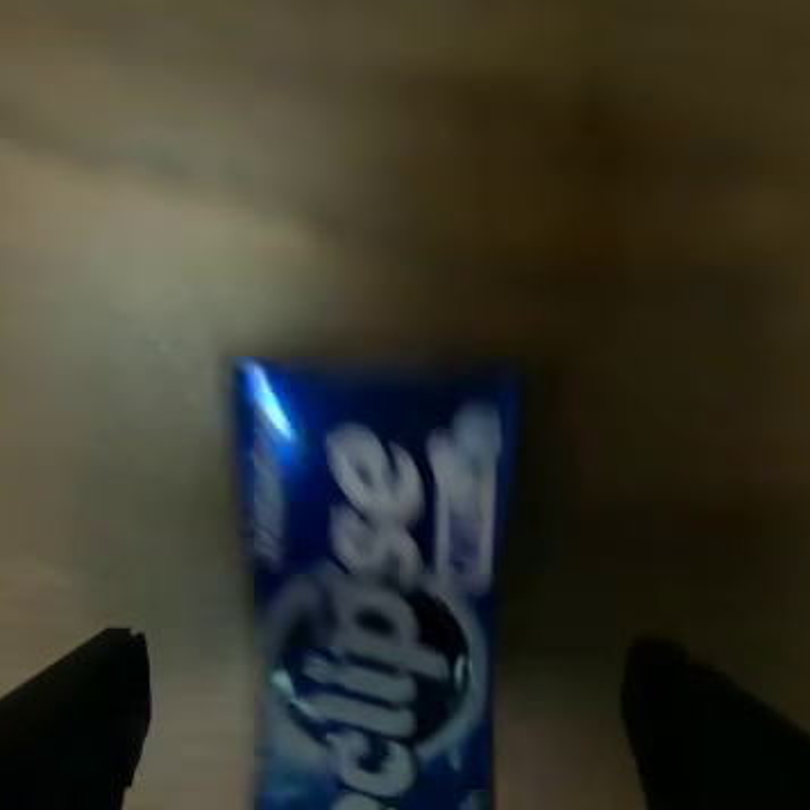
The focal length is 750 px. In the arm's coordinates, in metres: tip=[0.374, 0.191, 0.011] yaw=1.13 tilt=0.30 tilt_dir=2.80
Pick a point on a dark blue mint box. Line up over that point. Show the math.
Dark blue mint box: pixel (377, 448)
Spot straight below the gripper: (397, 636)
Gap right in the picture ~ -0.003 m
Gap up in the picture ~ 0.026 m
Picture right, in the arm's axes = (cos(yaw), sin(yaw)) = (cos(1.13), sin(1.13)) = (0.427, 0.904)
Picture up, in the arm's axes = (-sin(yaw), cos(yaw)) = (-0.904, 0.427)
Move = gap right * picture right + gap up * picture up = -0.003 * (0.427, 0.904) + 0.026 * (-0.904, 0.427) = (-0.025, 0.008) m
Goal = tip + move = (0.374, 0.191) + (-0.025, 0.008) = (0.349, 0.199) m
Length of the move = sqrt((-0.025)**2 + 0.008**2) = 0.026 m
Lined up before moving (within 0.02 m)? 0.026 >= 0.02, so no
